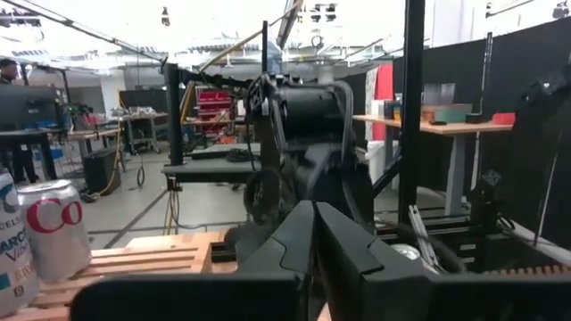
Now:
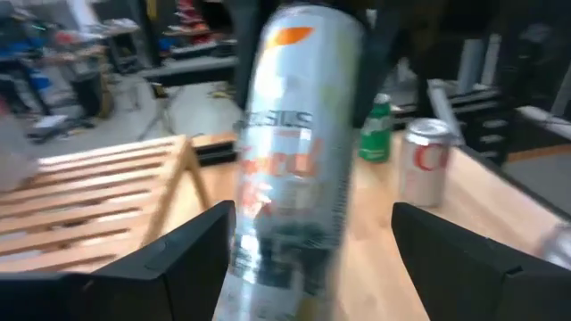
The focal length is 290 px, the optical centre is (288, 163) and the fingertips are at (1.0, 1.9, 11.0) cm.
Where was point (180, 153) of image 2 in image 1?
[204, 259]
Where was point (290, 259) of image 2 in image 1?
out of view
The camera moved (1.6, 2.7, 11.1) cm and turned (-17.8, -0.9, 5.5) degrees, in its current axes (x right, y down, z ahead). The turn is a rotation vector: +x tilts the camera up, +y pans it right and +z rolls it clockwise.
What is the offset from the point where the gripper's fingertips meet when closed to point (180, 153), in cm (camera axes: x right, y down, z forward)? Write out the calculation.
Match in image 1: (204, 259)
Lens distortion: small
Corrected for the turn = (204, 259) rotated by (17.8, 0.9, -5.5) degrees = (218, 172)
Parallax in x = 218 − 180 = 38 px
Pixels from centre = 218 − 288 = -70 px
Depth = (focal length × move right − pixels from centre × move ahead) / parallax = (290 × 1.6 − (-70) × 11.1) / 38 = (464 − (-777)) / 38 = 1241 / 38 = 32.7 cm
Right of the camera = (x − centre x) × depth / focal length = (180 − 288) × 32.7 / 290 = -12.2 cm
Down from the camera = (y − centre y) × depth / focal length = (153 − 163) × 32.7 / 290 = -1.1 cm
From the fingertips = (right, down, depth) − fingertips = (-12.2, -1.1, 32.7) − (1.0, 1.9, 11.0) = (-13.2, -3.0, 21.7) cm
If I closed now, would that point be between the fingertips? no
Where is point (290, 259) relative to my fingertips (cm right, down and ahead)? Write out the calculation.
Match in image 1: out of view, so can't triangulate
Depth ≈ 11.6 cm
Right of the camera = (x − centre x) × depth / focal length = (290 − 288) × 11.6 / 290 = 0.1 cm
Down from the camera = (y − centre y) × depth / focal length = (259 − 163) × 11.6 / 290 = 3.8 cm
From the fingertips = (right, down, depth) − fingertips = (0.1, 3.8, 11.6) − (1.0, 1.9, 11.0) = (-0.9, 1.9, 0.6) cm
If I closed now, would that point be between the fingertips? no
